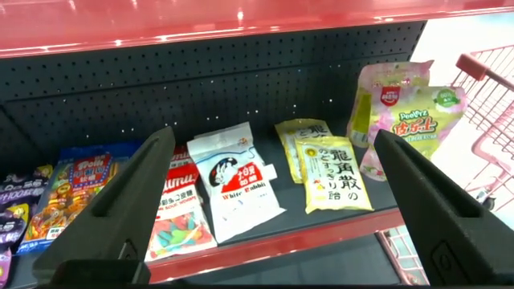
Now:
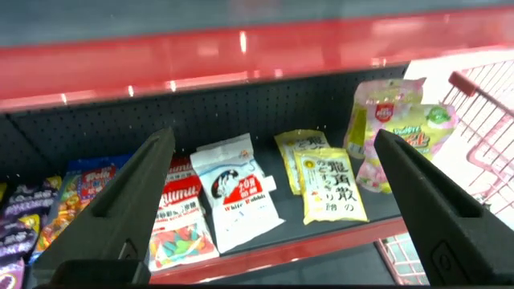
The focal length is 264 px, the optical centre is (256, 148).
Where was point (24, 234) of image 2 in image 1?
[12, 223]
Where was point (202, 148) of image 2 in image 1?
[200, 136]
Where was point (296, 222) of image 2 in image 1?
[298, 211]
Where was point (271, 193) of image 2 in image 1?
[271, 181]
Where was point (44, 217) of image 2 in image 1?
[34, 206]
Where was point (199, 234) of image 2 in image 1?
[196, 223]
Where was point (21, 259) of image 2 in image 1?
[8, 249]
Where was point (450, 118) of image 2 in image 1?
[459, 101]
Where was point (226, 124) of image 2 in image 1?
[224, 112]
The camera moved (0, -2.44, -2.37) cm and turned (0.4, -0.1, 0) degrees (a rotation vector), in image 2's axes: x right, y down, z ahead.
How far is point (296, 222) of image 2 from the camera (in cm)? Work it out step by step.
Same point in image 1: (298, 211)
Lens distortion: small
With the camera's turn undone = (298, 211) rotated by (-0.4, 0.1, 0) degrees = (299, 213)
Parallax in y = 213 - 222 = -9 px, too small to triangulate
Depth by eye ~ 54.6 cm
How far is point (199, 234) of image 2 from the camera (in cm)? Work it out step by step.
Same point in image 1: (196, 223)
Lens distortion: small
With the camera's turn undone = (196, 223) rotated by (-0.4, 0.1, 0) degrees = (196, 225)
Parallax in y = 225 - 234 = -9 px, too small to triangulate
Depth by eye ~ 50.7 cm
